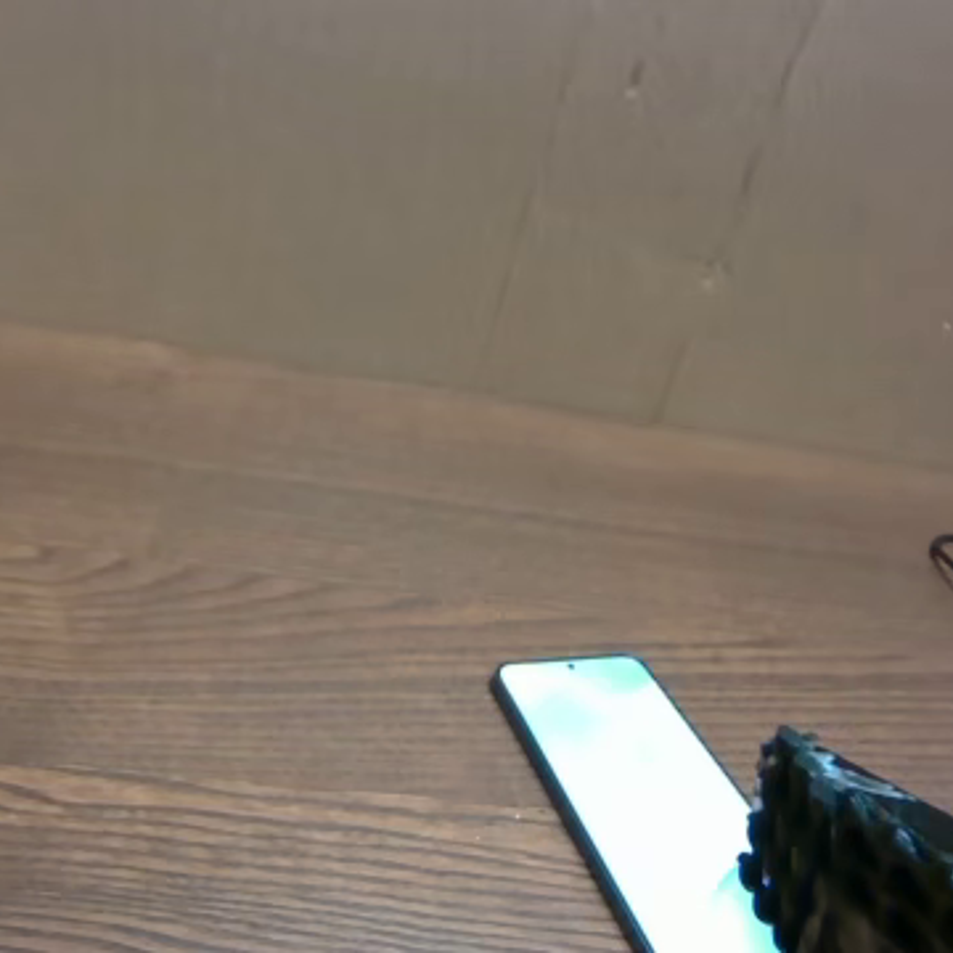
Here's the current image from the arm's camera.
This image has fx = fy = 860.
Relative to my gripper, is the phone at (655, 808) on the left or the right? Right, I think.
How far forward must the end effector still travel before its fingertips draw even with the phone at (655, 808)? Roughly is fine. Roughly 16 cm ahead of the tips.
